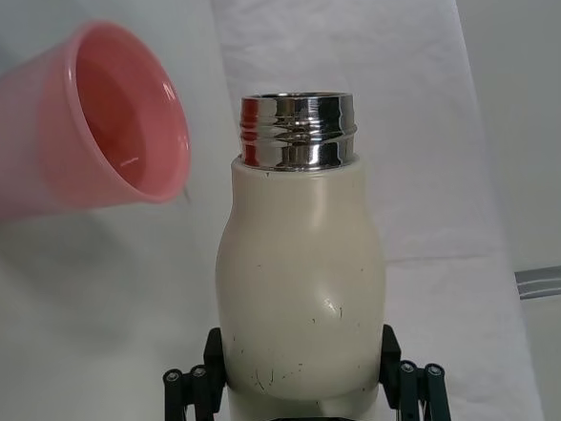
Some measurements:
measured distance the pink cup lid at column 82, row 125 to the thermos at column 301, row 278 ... 3.3 inches
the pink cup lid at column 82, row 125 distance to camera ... 4.7 inches
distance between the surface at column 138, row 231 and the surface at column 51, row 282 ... 2.9 inches
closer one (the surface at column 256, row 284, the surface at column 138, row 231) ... The surface at column 256, row 284
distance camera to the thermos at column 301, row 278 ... 4.7 inches
